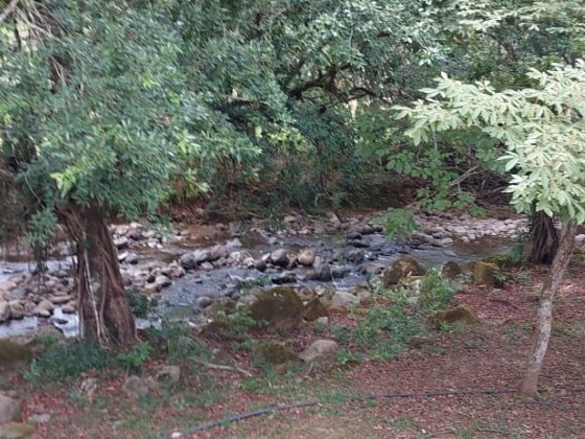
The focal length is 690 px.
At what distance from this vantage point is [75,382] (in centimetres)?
626

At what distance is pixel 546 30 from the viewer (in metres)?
5.81

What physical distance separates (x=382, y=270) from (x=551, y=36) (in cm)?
659

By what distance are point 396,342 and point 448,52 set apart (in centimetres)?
303

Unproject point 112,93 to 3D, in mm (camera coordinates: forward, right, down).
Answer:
(3770, -984, -687)

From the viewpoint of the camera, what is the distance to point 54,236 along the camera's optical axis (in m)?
6.54

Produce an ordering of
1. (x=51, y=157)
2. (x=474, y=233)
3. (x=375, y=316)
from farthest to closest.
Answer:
(x=474, y=233) → (x=375, y=316) → (x=51, y=157)

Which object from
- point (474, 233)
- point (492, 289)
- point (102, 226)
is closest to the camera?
point (102, 226)

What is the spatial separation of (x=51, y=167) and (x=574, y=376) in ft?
15.9

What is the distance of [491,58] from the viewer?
688 cm

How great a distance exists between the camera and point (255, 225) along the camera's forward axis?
12850mm

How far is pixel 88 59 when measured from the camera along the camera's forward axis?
3.87 metres

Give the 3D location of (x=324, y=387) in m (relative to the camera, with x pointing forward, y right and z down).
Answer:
(6.11, 0.28, 1.48)

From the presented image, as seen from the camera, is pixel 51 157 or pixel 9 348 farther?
pixel 9 348

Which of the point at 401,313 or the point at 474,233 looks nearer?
the point at 401,313

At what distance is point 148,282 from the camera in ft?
36.4

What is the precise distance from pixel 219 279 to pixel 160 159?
8.02 m

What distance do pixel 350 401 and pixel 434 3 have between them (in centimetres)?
384

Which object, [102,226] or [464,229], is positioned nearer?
[102,226]

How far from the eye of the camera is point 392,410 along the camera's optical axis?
5.53 metres

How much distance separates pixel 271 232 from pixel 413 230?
27.9 ft

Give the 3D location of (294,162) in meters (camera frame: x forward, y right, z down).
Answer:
(8.52, 0.02, -0.70)

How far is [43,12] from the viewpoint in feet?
14.2
